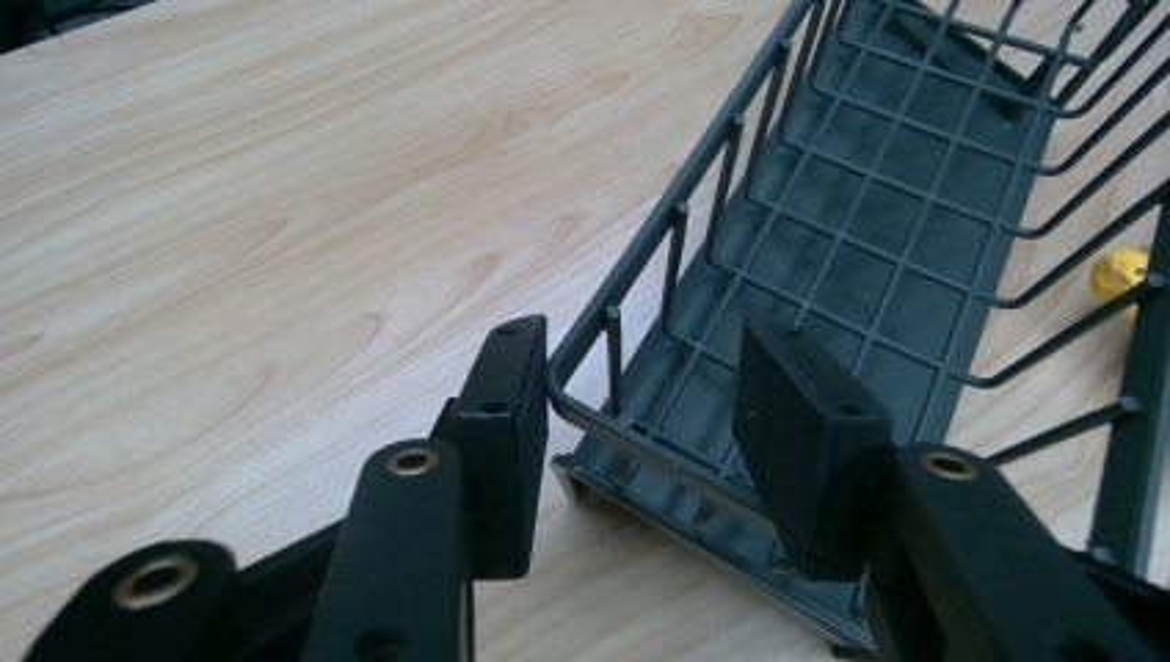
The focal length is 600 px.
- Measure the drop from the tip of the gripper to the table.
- approx. 9 centimeters
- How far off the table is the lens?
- approx. 20 centimeters
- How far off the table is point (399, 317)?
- approx. 0 centimeters
